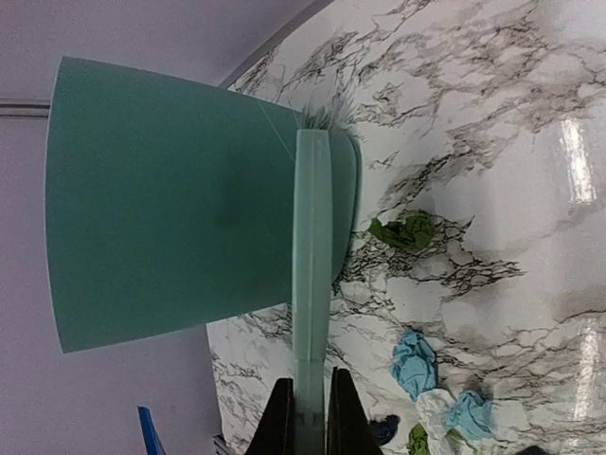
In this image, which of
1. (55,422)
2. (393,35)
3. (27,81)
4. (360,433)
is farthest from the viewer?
(55,422)

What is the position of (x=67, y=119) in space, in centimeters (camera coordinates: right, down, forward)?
(-11.8, -5.5, 13.6)

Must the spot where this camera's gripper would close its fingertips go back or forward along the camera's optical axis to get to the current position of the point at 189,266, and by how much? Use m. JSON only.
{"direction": "forward", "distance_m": 0.109}

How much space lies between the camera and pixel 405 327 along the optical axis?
272mm

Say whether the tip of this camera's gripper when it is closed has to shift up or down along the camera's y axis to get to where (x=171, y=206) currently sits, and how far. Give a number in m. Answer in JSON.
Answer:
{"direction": "up", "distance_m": 0.063}

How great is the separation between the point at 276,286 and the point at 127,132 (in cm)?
16.7

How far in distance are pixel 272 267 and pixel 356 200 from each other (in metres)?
0.114

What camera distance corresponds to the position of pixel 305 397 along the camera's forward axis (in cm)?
7.8

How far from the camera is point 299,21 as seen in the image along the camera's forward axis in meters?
0.375

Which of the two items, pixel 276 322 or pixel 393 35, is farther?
pixel 276 322

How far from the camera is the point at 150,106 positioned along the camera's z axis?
170 millimetres

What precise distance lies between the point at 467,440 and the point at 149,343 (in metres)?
0.587

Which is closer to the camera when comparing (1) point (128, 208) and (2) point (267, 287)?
(1) point (128, 208)

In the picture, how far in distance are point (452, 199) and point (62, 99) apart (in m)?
0.273

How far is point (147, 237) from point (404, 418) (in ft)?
0.911

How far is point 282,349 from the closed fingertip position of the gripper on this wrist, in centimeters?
33.9

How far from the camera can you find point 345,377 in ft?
0.281

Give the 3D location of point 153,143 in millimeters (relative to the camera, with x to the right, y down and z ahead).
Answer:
(-81, -47, 172)

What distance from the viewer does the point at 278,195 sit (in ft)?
0.788

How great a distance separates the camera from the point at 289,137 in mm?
246

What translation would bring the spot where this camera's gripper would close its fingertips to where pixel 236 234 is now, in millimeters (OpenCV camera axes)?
(-41, -45, 127)

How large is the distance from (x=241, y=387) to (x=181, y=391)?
0.668ft

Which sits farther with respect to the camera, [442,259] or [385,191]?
[385,191]

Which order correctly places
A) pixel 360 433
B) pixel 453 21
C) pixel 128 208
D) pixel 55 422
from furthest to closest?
1. pixel 55 422
2. pixel 453 21
3. pixel 128 208
4. pixel 360 433

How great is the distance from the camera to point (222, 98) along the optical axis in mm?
213

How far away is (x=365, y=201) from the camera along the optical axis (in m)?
0.306

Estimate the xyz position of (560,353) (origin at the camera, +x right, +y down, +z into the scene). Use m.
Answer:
(0.187, 0.090, 0.165)
